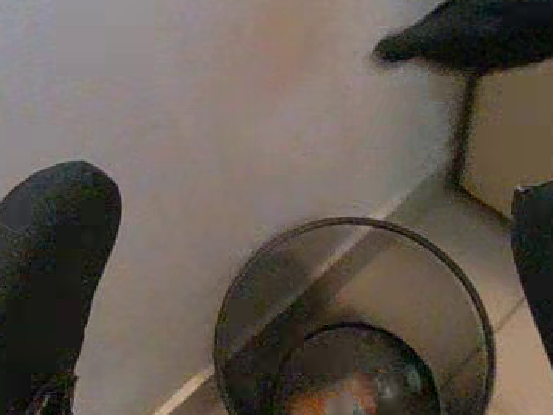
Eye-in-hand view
- the bottle located at (343, 404) z distance from camera (cm): 78.1
- the spot at (364, 226) distance from viewpoint (cm): 71.4
- viewer distance to the spot at (5, 299) (cm): 6.7
- farther-by the spot at (230, 369) vs the spot at (116, 48) (cm): 37.2
- Distance (the spot at (5, 299), the bottle located at (343, 404)) (cm): 75.7
- the spot at (16, 367) depth from viewpoint (cm): 6.9
- the spot at (56, 262) depth (from camera) (cm): 7.9
- the spot at (8, 395) range from camera (cm): 6.8
